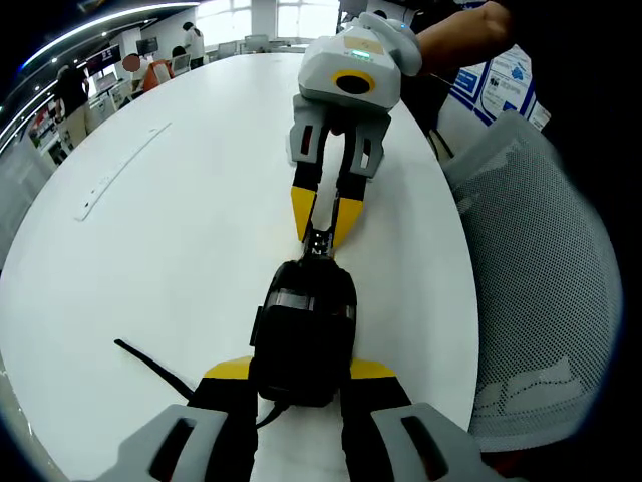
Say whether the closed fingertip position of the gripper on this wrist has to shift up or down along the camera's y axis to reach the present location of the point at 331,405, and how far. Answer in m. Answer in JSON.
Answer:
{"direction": "down", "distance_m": 0.062}

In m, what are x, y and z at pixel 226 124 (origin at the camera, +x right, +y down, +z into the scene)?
(-0.161, -0.245, 0.325)

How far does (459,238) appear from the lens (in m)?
0.23

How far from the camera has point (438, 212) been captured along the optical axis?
0.25m

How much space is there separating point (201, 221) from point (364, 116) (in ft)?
0.65

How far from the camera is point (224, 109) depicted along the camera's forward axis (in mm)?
365

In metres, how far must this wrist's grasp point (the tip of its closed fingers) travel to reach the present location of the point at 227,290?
0.10

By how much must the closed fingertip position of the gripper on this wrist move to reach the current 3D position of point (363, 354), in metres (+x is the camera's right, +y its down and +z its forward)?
(0.040, 0.026, 0.045)

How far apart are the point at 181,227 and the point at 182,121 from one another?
1.092ft

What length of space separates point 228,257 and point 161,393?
14.9 cm

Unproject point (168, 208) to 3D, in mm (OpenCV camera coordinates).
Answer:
(-178, -56, 217)

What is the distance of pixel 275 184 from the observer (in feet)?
0.81

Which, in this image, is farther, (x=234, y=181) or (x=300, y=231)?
(x=234, y=181)

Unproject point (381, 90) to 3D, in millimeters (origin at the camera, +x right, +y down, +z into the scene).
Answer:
(49, -113, 110)

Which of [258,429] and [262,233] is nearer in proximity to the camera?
[258,429]

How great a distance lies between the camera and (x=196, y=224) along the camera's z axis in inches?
8.23

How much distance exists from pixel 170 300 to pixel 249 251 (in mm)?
93

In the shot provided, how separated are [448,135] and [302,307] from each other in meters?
2.83

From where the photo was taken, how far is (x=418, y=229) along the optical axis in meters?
0.23

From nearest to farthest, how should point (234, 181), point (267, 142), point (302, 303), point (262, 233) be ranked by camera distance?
point (302, 303), point (262, 233), point (234, 181), point (267, 142)

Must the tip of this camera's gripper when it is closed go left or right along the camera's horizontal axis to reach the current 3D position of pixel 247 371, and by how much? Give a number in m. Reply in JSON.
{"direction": "left", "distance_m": 0.034}

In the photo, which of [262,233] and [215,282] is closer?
[215,282]

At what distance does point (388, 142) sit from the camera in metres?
0.33

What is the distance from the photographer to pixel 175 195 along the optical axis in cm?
22.8

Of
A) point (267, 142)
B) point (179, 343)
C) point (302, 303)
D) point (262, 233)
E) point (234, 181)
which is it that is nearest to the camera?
point (302, 303)

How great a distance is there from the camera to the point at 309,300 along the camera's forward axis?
8.8 cm

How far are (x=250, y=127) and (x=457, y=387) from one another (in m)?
0.47
